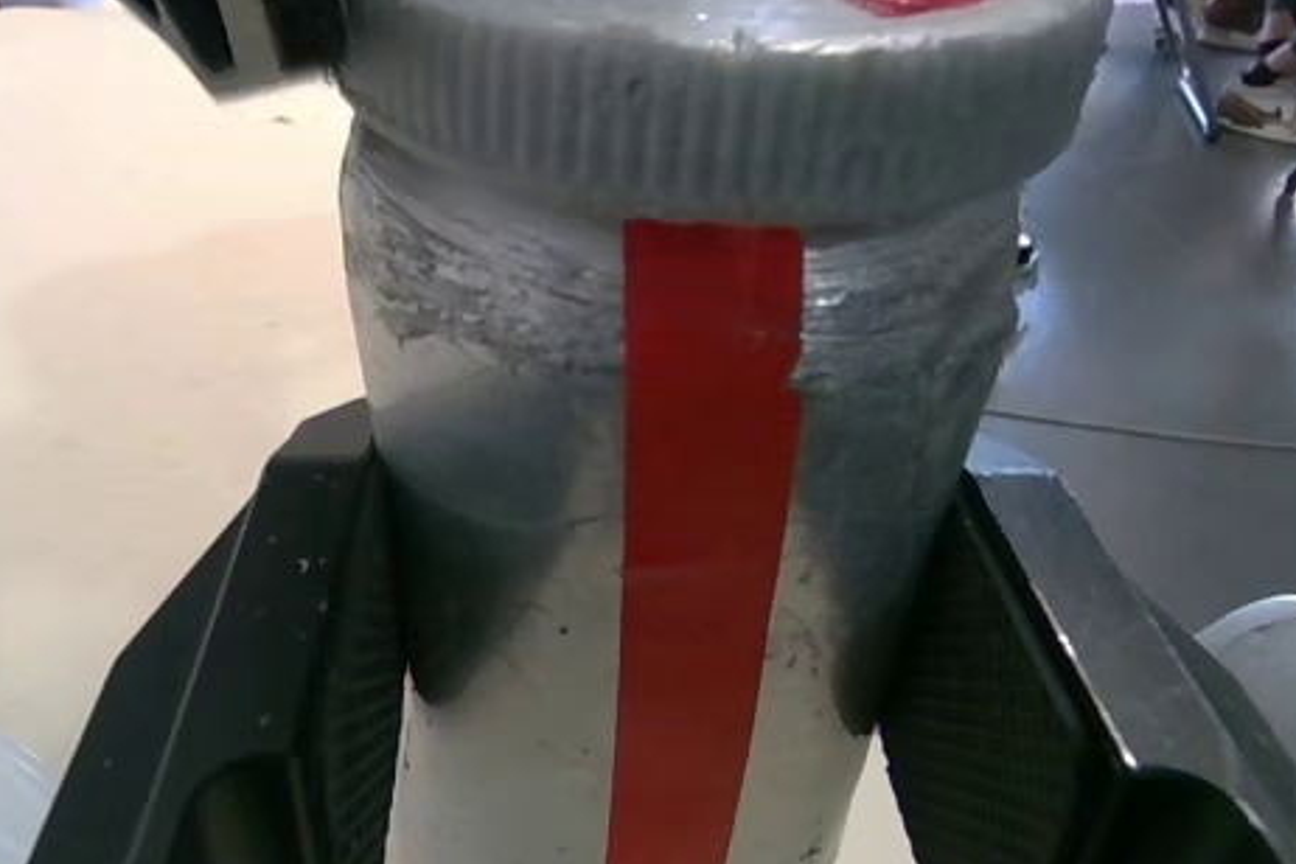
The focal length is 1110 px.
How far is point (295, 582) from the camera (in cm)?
6.8
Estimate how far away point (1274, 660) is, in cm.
32.3
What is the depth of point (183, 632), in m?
0.07
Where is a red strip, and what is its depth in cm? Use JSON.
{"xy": [711, 290], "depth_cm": 5.8}
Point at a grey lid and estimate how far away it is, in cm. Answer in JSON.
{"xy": [638, 29], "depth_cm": 5.5}
